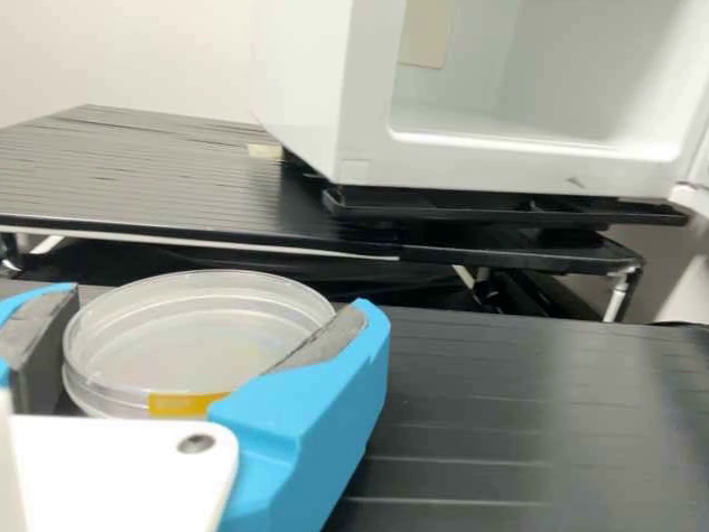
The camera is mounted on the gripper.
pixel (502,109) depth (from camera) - 26 in.
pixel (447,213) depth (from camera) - 14 in.
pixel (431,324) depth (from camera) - 10 in.
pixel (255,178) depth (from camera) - 19 in.
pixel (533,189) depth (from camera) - 15 in.
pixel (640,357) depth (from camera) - 10 in.
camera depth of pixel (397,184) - 13 in.
